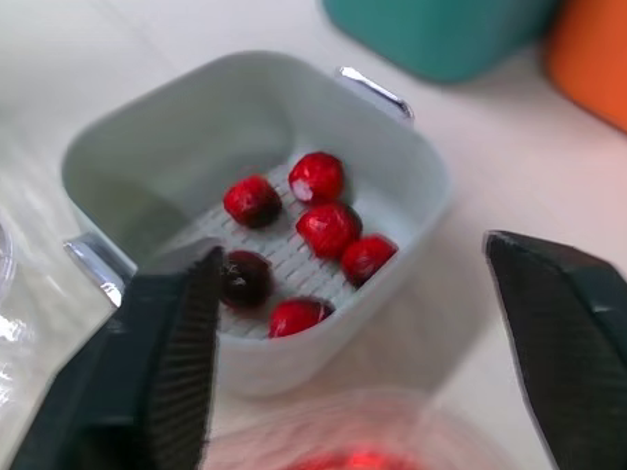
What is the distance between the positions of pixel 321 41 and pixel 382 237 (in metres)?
0.196

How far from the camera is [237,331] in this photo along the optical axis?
253 millimetres

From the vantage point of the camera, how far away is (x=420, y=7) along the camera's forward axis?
1.109 ft

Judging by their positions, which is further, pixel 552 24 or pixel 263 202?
pixel 552 24

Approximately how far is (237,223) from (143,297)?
0.711 feet

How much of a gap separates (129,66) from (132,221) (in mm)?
142

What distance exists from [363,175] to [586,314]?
24.0cm

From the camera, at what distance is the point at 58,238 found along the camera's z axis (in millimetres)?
268

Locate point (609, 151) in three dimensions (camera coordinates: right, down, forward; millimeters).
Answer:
(195, -55, 352)

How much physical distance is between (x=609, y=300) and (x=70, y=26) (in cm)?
41.3

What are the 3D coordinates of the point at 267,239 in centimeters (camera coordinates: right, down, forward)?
(-2.4, 0.2, 28.3)

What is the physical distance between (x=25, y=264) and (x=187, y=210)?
8.3cm

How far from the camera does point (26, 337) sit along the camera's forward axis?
241 mm

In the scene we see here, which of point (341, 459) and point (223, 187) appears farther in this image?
point (223, 187)

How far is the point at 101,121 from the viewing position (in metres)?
0.240

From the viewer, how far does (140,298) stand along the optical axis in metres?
0.072

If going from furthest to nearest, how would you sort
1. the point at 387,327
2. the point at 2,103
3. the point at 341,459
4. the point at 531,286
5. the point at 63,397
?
1. the point at 2,103
2. the point at 387,327
3. the point at 341,459
4. the point at 531,286
5. the point at 63,397

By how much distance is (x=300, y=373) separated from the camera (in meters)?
0.228

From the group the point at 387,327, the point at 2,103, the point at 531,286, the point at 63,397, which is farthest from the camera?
the point at 2,103

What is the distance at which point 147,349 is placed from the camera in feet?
0.212

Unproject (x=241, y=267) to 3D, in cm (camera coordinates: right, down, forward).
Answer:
(-3.4, 1.5, 25.0)

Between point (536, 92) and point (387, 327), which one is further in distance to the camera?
point (536, 92)

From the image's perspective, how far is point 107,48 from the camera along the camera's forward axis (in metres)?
0.372
